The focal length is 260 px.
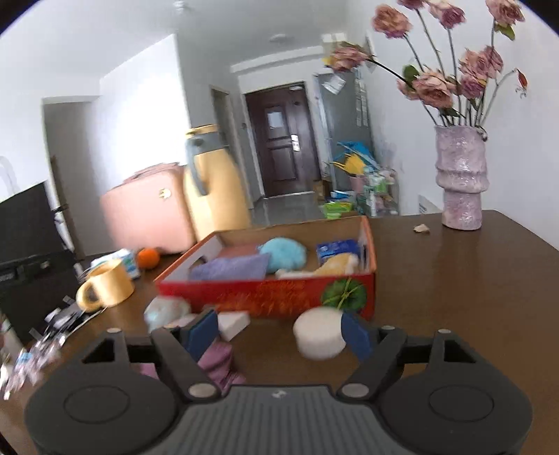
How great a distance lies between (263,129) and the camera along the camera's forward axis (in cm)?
452.0

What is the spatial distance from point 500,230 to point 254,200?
440.3 centimetres

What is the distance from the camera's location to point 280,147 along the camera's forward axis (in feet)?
15.088

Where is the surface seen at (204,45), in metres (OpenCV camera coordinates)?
(-1.047, -2.854, 2.656)

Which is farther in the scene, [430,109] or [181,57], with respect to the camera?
[181,57]

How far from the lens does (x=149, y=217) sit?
642 millimetres

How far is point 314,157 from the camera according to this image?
4.549 metres

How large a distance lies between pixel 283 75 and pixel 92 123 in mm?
3359

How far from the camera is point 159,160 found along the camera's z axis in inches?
108.57

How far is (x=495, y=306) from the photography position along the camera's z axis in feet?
0.865

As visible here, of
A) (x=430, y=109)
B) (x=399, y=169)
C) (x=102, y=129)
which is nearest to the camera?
(x=430, y=109)

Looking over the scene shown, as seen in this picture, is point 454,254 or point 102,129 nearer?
point 454,254

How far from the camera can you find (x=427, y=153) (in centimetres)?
116.0

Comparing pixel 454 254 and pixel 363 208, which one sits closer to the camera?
pixel 454 254

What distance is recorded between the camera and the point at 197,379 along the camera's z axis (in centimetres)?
6.5

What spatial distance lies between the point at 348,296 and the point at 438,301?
14.1 cm

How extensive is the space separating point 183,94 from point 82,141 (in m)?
1.905

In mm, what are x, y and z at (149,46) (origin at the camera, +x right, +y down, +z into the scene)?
(-1599, -2512, 2137)

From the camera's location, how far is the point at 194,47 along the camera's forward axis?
2540 mm

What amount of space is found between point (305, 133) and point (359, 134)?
189.8 cm

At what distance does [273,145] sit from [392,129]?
319.3 centimetres

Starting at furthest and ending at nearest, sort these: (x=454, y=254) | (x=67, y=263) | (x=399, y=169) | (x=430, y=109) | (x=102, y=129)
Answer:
(x=102, y=129), (x=399, y=169), (x=430, y=109), (x=67, y=263), (x=454, y=254)

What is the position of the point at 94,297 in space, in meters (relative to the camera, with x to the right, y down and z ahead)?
(-0.417, 0.103, 0.469)
